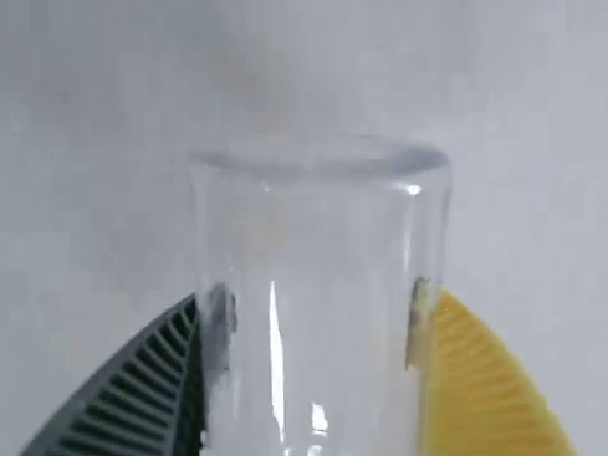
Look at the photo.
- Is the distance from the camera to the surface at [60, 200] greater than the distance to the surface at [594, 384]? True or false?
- false
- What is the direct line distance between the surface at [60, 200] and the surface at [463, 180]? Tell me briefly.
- The distance from the surface at [60, 200] to the surface at [463, 180] is 11.7 centimeters.
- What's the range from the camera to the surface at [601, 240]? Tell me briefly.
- The surface at [601, 240] lies at roughly 17.6 centimeters from the camera.
